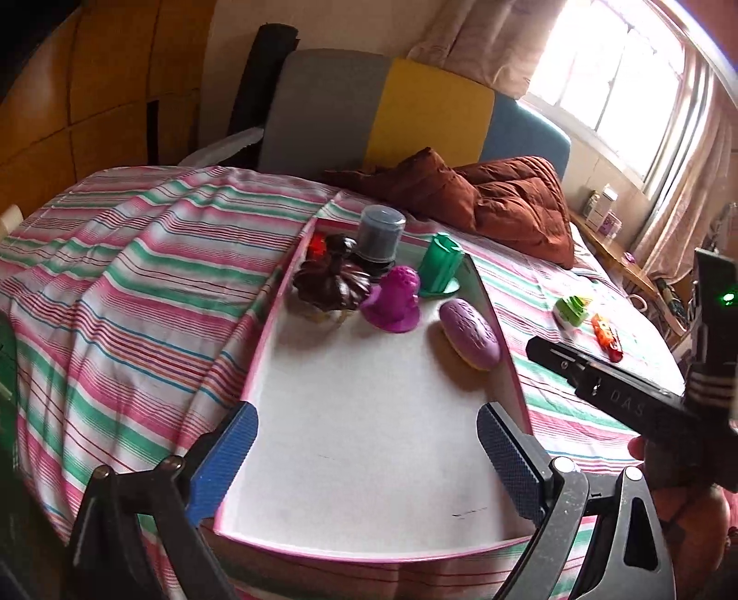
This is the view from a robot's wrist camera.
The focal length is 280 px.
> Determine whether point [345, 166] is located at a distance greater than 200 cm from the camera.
No.
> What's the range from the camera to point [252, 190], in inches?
15 in.
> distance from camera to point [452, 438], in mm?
185 mm.
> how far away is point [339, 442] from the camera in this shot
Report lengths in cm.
17 cm.
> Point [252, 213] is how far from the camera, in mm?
341 mm.
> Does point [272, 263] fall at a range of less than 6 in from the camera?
No.
